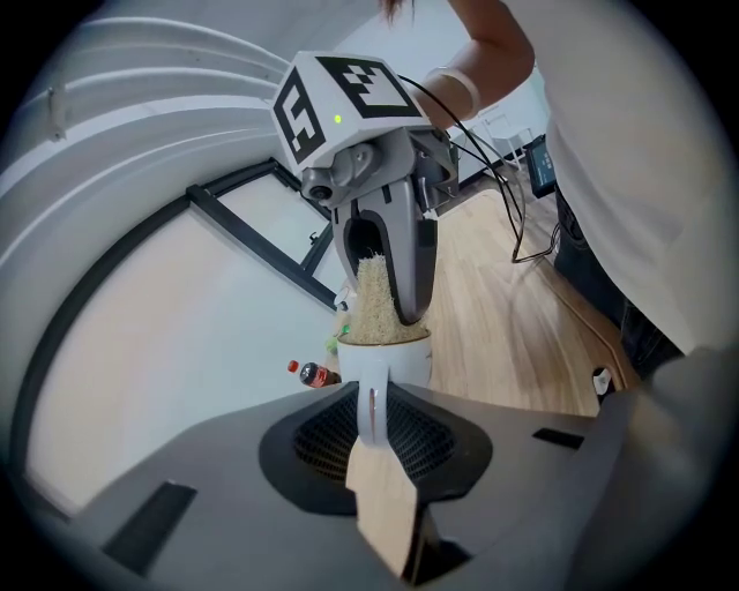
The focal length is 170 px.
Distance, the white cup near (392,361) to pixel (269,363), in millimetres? 871
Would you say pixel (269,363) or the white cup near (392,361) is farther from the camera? pixel (269,363)
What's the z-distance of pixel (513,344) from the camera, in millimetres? 230
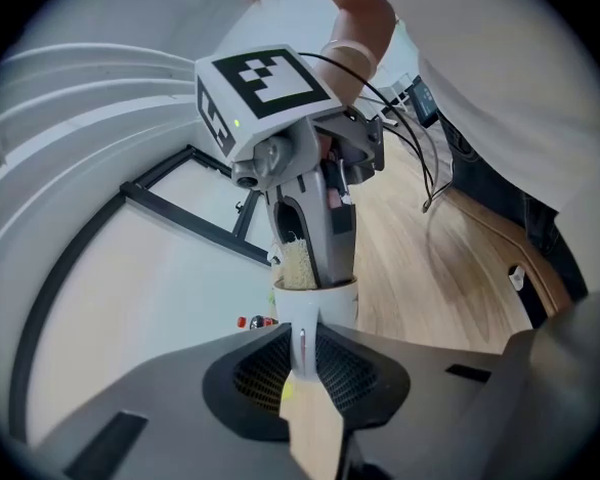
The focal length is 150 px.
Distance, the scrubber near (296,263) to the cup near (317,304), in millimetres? 37
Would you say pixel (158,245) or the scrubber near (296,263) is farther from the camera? pixel (158,245)
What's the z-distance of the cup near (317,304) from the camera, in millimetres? 113
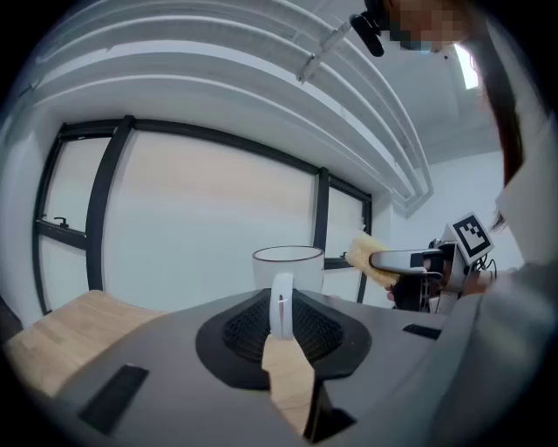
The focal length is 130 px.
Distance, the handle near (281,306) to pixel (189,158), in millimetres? 1017
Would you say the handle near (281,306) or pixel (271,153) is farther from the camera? pixel (271,153)
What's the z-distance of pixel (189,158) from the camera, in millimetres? 737
